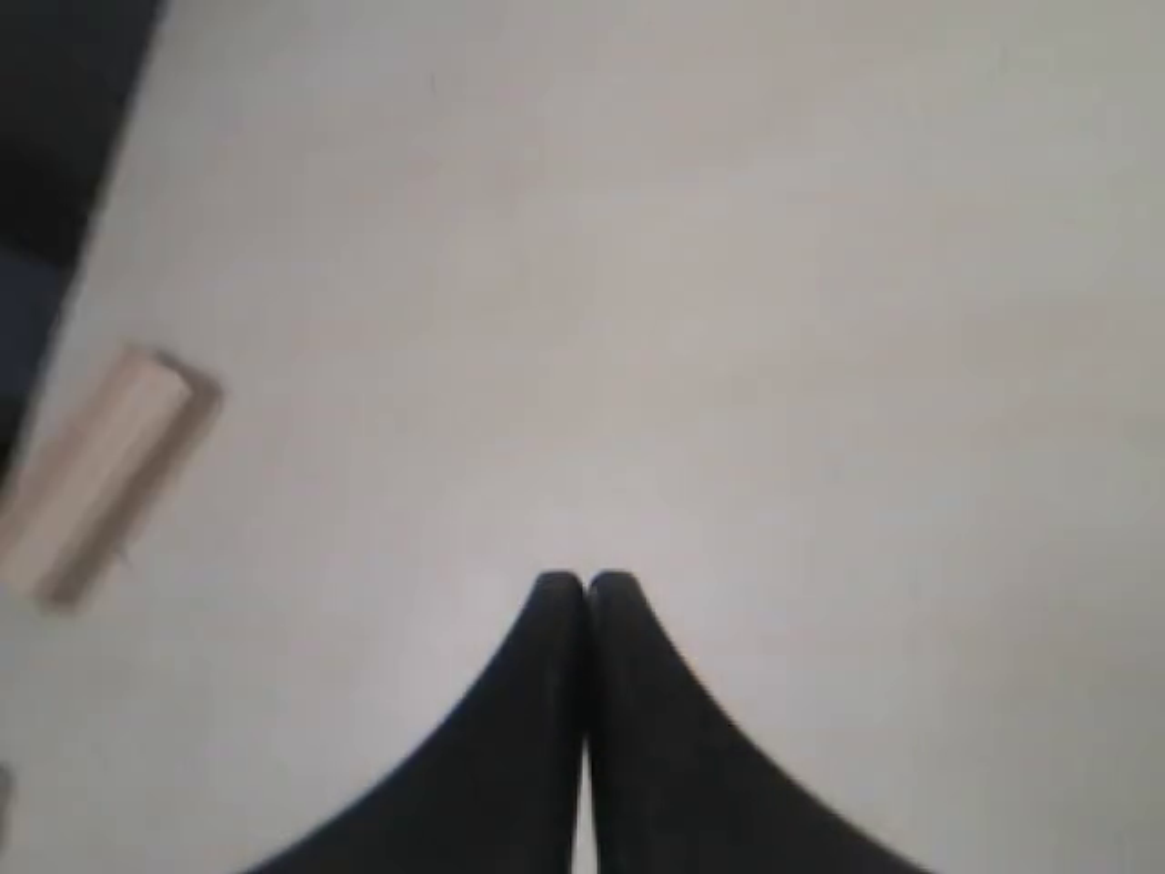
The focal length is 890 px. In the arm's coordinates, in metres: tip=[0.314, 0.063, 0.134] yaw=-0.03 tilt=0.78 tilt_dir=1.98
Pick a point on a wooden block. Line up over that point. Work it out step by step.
Wooden block: pixel (82, 496)
Going straight down, the gripper lands at: (797, 674)
Error right in the image ~ -0.285 m
Error up in the image ~ 0.072 m
Image right, in the arm's axes = (cos(yaw), sin(yaw)) = (cos(-0.03), sin(-0.03)) = (1.000, -0.030)
Image up, in the arm's axes = (-sin(yaw), cos(yaw)) = (0.030, 1.000)
Move = error right * image right + error up * image up = -0.285 * (1.000, -0.030) + 0.072 * (0.030, 1.000) = (-0.283, 0.081) m
New position = tip + move = (0.314, 0.063) + (-0.283, 0.081) = (0.031, 0.144) m
Length of the move = sqrt((-0.283)**2 + 0.081**2) = 0.294 m
Lined up already (within 0.02 m)? 0.294 >= 0.02, so no
